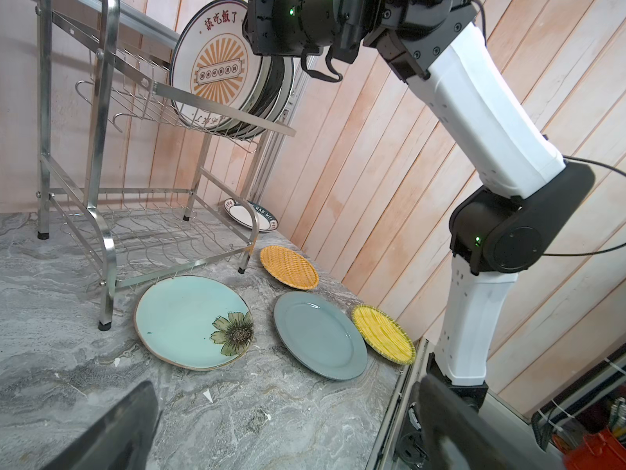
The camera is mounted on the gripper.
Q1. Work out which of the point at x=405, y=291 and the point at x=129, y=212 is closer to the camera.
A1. The point at x=129, y=212

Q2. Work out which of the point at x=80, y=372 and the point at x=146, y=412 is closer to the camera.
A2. The point at x=146, y=412

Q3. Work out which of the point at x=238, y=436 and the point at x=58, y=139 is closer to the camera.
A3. The point at x=238, y=436

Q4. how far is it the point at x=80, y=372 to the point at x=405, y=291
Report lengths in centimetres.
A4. About 77.9 cm

